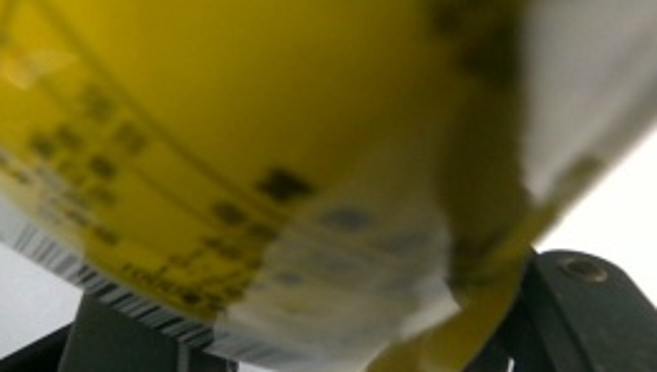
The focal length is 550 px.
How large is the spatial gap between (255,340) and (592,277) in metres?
0.046

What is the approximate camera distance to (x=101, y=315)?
0.065 m

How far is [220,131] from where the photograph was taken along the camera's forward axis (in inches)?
1.57

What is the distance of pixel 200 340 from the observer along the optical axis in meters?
0.064

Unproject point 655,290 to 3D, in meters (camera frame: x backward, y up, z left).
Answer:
(-0.160, -0.029, -0.090)

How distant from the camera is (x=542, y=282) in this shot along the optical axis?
0.076 meters

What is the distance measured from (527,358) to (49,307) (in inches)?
4.64

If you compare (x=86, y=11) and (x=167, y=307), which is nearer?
(x=86, y=11)

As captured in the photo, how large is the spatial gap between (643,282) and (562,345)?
0.363ft

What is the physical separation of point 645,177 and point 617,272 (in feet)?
0.405

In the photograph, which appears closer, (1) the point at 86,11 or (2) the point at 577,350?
(1) the point at 86,11

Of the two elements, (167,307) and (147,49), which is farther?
(167,307)

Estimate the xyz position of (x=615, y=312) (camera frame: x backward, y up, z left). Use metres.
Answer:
(-0.071, -0.015, -0.035)

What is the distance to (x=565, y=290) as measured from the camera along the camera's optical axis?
0.244 ft

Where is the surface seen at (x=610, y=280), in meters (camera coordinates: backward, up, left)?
(-0.078, -0.013, -0.038)

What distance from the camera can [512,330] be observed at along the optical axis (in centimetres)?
8.2

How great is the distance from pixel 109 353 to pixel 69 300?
0.307ft

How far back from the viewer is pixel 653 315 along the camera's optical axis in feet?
0.234

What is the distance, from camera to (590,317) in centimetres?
7.0

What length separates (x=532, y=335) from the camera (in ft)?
0.250

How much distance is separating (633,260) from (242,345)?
0.458ft
